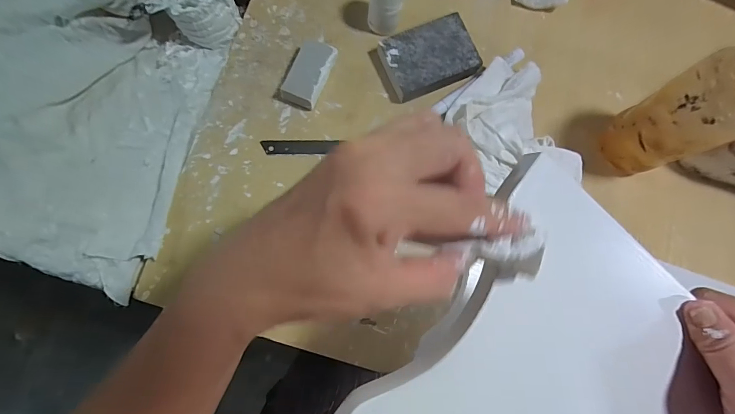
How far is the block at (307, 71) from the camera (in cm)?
40.1
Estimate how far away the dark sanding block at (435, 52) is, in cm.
41.5
